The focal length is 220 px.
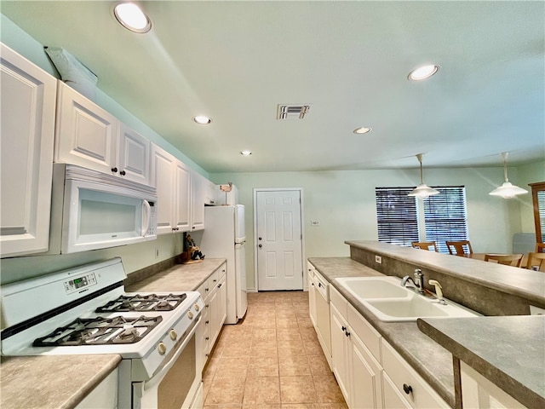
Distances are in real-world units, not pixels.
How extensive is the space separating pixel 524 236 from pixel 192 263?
609cm

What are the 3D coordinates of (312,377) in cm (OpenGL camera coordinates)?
(36, -158, -204)

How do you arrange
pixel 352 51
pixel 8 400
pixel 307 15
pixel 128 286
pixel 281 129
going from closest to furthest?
1. pixel 8 400
2. pixel 307 15
3. pixel 352 51
4. pixel 128 286
5. pixel 281 129

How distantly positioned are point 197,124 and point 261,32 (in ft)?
4.21

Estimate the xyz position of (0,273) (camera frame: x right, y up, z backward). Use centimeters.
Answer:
(-122, -31, -100)

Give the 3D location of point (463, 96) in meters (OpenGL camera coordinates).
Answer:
(1.55, 0.87, -1.82)

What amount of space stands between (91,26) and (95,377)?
152cm

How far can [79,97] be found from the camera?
1.12 meters

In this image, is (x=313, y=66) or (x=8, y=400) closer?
(x=8, y=400)

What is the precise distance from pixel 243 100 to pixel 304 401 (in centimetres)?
243

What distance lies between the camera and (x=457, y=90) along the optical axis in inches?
68.0

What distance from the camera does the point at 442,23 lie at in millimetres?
1101

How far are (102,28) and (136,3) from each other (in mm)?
278

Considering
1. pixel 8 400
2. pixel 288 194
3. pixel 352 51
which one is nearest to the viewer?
pixel 8 400

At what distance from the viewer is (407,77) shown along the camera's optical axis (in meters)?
1.54

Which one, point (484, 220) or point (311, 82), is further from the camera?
point (484, 220)

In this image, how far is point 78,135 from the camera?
3.65 feet

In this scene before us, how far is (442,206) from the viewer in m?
4.69

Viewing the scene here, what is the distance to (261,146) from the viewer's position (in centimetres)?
294

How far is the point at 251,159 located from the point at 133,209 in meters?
2.33

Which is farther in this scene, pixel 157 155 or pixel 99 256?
pixel 157 155

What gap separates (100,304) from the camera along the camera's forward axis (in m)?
1.42

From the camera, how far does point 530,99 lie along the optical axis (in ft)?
6.18
